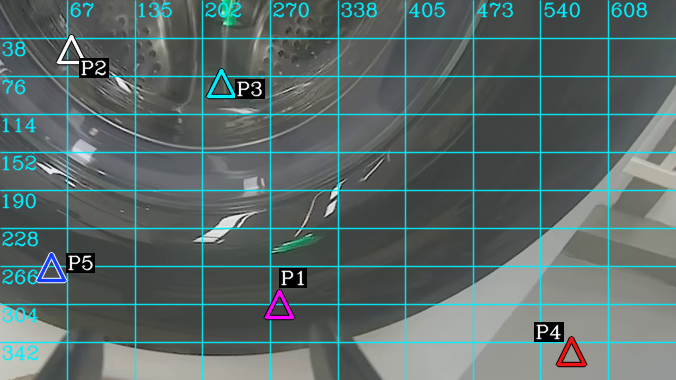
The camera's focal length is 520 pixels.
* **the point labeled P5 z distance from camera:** 30.3 centimeters.
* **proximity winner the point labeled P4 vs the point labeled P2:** The point labeled P2.
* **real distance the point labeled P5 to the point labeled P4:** 99.7 centimeters.
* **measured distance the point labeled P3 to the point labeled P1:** 15.0 centimeters.
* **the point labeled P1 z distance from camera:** 33.6 centimeters.
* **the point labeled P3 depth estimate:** 35.1 centimeters.
